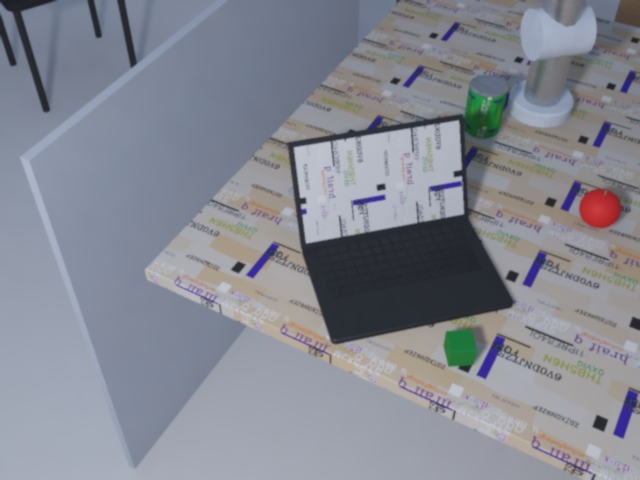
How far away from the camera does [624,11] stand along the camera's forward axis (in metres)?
3.180

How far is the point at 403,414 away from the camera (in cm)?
217.7

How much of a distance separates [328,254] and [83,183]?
0.471 meters

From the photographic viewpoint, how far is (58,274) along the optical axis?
99.59 inches

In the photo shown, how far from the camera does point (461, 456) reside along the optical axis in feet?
6.856

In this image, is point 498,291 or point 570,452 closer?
point 570,452

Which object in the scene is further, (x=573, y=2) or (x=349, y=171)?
(x=573, y=2)

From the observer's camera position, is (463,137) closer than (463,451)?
Yes

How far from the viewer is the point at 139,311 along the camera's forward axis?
1.803m

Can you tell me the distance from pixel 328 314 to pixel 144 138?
562 millimetres

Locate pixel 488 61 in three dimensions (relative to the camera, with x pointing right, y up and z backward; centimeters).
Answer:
(38.1, 40.3, -181.3)

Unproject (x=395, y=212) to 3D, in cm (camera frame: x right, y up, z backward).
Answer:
(13.3, 4.8, -141.1)

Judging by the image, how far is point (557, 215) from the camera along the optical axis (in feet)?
4.818

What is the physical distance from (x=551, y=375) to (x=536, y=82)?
65.2 cm

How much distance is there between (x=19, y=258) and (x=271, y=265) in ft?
4.866

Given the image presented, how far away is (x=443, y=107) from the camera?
1695 millimetres

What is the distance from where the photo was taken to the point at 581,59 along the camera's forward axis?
1818 millimetres
